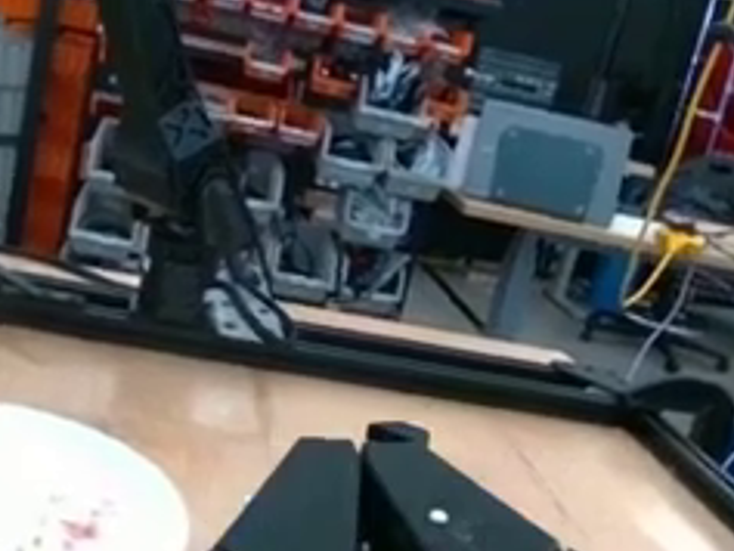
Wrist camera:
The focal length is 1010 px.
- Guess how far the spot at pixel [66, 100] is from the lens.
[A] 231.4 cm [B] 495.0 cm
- [A]
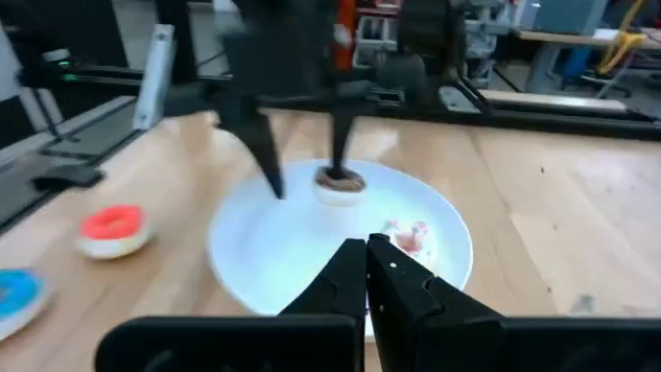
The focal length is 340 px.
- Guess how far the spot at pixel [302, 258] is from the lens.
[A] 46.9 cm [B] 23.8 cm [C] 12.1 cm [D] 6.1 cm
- [B]
